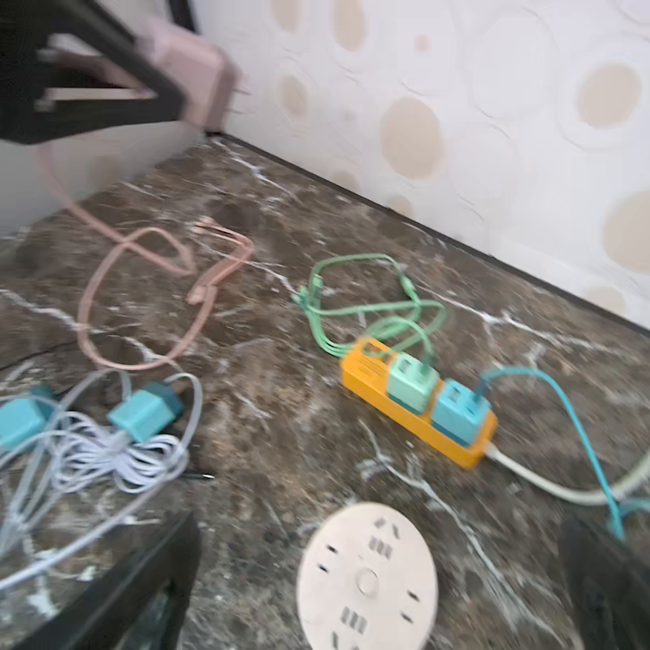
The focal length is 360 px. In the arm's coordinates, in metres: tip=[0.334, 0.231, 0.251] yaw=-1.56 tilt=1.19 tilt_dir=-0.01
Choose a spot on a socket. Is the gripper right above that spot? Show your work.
Socket: pixel (369, 579)
Going straight down, the gripper lands at: (359, 613)
Gap right in the picture ≈ 0.007 m
Gap up in the picture ≈ 0.018 m
Picture right, in the arm's axes = (cos(yaw), sin(yaw)) = (cos(-1.56), sin(-1.56)) = (0.011, -1.000)
Picture up, in the arm's axes = (-sin(yaw), cos(yaw)) = (1.000, 0.011)
Move = gap right × picture right + gap up × picture up = 0.007 × (0.011, -1.000) + 0.018 × (1.000, 0.011) = (0.018, -0.007) m
Target = tip + move = (0.334, 0.231) + (0.018, -0.007) = (0.352, 0.224) m
Length of the move = √(0.018² + (-0.007)²) = 0.019 m
Lined up (within 0.02 m)? 0.019 < 0.02, so yes
